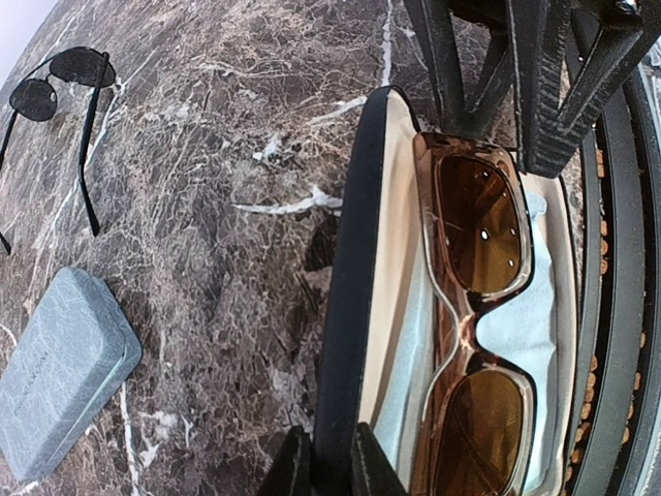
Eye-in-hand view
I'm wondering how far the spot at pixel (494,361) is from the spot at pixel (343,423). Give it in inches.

about 2.1in

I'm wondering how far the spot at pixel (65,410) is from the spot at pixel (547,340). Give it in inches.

about 9.2in

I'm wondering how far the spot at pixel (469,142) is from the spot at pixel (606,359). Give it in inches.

about 4.8in

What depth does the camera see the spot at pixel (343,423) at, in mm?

about 73mm

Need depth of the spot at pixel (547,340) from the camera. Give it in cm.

about 10.5cm

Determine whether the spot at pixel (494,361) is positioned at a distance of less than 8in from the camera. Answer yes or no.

yes

